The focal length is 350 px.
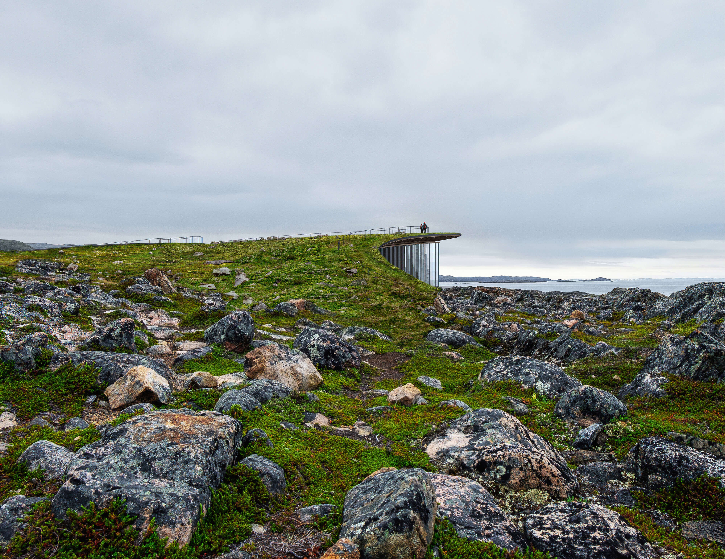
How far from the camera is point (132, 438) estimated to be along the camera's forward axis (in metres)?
6.32

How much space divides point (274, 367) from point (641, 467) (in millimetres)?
11052

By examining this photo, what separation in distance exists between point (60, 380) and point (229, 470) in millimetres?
7859

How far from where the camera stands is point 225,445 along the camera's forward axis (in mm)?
6930

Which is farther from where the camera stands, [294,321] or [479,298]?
[479,298]

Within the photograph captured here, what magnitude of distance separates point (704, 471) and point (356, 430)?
7.93 meters

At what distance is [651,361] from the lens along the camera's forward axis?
13.5m

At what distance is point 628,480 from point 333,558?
23.2ft

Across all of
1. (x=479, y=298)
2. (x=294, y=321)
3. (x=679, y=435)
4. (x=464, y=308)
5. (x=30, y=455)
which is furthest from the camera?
(x=479, y=298)

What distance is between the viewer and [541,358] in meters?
19.8

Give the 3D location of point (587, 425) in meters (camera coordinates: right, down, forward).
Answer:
(6.65, 4.30, 10.27)

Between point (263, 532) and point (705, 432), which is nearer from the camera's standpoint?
point (263, 532)

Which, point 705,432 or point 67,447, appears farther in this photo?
point 705,432

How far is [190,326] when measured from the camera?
24453 millimetres

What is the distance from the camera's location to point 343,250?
59.5 meters

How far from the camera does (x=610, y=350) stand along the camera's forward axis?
1723 centimetres

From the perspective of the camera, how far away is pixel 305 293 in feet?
129

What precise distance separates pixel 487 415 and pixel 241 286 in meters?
38.1

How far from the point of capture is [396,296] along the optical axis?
3928 centimetres

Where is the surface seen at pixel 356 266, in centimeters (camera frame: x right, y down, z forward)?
(-84, -185, 5012)

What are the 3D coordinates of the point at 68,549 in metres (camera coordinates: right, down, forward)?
(-4.04, 3.71, 4.77)

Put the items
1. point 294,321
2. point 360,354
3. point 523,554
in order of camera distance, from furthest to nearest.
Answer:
point 294,321
point 360,354
point 523,554

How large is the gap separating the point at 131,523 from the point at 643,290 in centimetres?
6204
